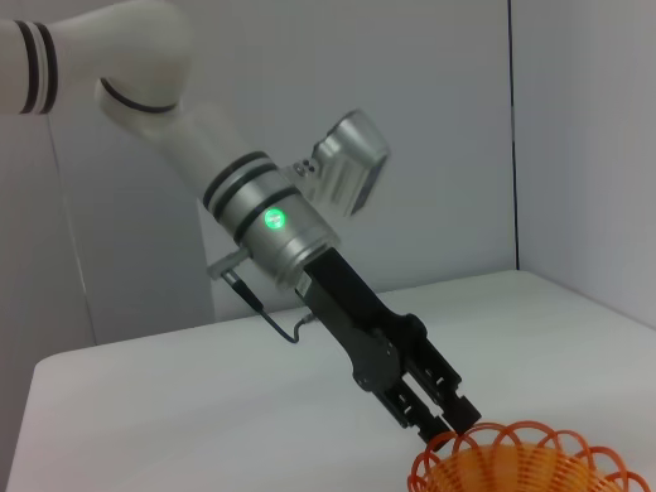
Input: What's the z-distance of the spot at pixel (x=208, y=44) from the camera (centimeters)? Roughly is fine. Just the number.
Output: 84
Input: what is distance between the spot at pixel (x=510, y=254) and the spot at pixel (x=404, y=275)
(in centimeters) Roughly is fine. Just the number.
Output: 15
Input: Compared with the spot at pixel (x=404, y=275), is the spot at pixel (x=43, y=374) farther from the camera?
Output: Nope.
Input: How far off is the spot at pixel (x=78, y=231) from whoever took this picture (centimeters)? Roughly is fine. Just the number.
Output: 126
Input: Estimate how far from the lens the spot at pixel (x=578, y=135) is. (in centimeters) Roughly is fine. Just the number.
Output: 81
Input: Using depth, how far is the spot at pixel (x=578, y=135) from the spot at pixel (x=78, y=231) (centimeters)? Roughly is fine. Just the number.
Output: 81
